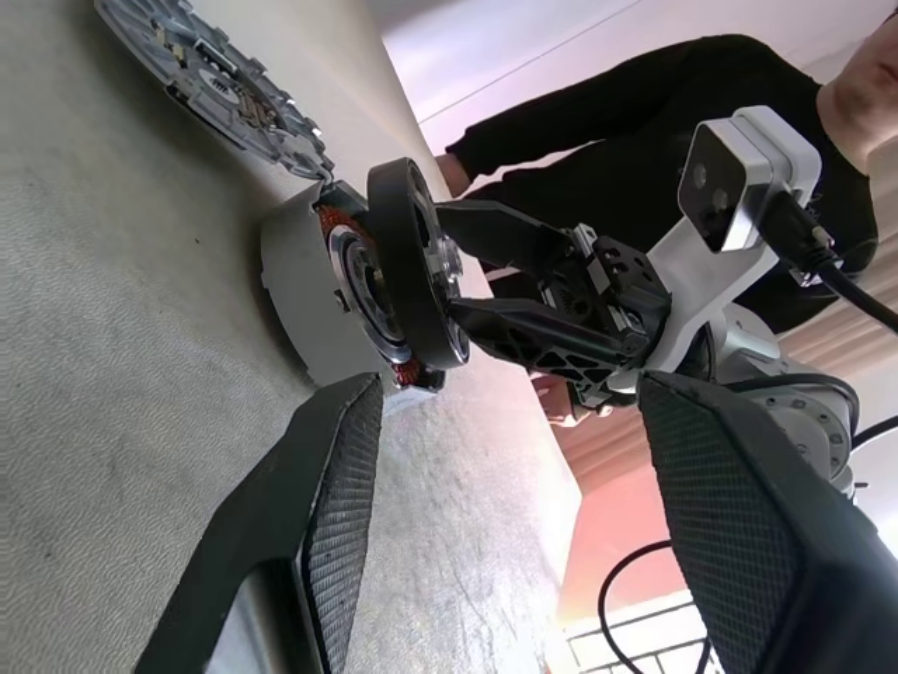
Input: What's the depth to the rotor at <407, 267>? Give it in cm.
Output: That's 20.3 centimetres.
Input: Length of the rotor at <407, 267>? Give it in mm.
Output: Approximately 85 millimetres.
